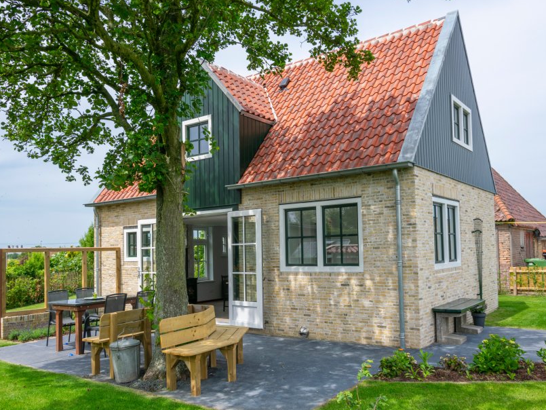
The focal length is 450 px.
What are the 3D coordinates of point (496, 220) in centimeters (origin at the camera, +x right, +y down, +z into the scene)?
(974, 67, 1979)

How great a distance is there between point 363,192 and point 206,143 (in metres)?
5.16

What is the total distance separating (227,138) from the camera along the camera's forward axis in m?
12.3

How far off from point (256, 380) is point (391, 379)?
2.12 meters

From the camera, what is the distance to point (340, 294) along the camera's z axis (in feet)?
32.8

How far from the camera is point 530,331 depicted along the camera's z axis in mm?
10708

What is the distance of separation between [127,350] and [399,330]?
5.33 meters

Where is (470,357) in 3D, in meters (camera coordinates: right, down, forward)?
(3.63, 2.80, 8.26)

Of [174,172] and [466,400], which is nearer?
[466,400]

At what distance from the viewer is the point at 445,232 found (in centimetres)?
1104

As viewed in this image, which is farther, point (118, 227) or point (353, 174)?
point (118, 227)

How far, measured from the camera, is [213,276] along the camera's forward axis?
1777cm

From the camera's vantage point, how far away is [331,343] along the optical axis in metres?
9.83

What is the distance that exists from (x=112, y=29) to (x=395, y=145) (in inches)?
231

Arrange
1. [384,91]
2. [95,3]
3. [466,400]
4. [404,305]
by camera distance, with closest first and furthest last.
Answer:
1. [466,400]
2. [95,3]
3. [404,305]
4. [384,91]

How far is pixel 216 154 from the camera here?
40.8ft

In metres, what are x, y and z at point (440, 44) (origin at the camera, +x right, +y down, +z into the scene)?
(4.09, -3.91, 11.23)

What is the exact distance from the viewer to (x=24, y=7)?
725 centimetres

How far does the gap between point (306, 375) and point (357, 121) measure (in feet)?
20.3

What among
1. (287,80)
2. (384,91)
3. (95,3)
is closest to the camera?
(95,3)

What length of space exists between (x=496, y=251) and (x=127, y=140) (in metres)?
12.6

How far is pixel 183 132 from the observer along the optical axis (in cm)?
1330

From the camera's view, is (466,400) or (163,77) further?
(163,77)
